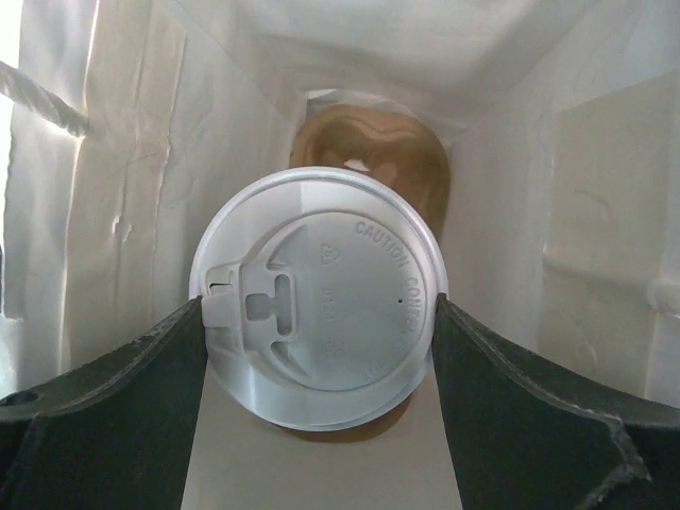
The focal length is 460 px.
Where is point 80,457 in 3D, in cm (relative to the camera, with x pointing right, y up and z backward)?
(-3.8, -2.9, -6.5)

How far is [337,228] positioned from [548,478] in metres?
0.088

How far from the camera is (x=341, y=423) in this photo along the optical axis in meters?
0.145

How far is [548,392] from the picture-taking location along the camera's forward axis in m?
0.077

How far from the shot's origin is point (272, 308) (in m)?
0.144

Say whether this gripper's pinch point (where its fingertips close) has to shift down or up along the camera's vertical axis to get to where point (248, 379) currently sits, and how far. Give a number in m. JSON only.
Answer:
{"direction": "down", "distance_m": 0.022}

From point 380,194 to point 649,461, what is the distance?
0.099m

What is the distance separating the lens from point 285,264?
143mm

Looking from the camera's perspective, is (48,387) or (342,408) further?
(342,408)

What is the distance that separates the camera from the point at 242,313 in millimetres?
141

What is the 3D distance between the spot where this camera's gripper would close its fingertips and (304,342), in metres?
0.013

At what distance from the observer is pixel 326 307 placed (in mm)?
144

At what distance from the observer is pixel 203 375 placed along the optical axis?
0.131 metres

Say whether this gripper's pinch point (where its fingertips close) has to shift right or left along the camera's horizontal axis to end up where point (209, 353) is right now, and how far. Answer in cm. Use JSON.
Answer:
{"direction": "left", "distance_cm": 3.5}

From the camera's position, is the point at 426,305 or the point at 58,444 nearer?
the point at 58,444

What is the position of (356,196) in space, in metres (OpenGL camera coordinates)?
(0.005, 0.018, -0.140)

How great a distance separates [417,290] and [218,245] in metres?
0.062

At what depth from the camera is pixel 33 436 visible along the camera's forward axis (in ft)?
0.178

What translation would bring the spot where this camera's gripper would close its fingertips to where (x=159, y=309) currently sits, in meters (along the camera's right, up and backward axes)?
(-0.055, -0.002, -0.004)

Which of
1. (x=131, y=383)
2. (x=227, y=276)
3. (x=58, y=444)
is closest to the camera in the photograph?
(x=58, y=444)

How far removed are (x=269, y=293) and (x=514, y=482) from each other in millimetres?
85

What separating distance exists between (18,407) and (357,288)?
3.73 inches

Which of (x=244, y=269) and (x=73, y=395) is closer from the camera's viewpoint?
(x=73, y=395)

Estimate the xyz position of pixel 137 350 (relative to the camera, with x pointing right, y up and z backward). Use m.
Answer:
(-0.043, -0.020, -0.096)

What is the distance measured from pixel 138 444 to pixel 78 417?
0.96 inches

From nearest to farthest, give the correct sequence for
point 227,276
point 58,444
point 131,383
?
point 58,444, point 131,383, point 227,276

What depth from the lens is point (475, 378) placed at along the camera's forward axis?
4.11 inches
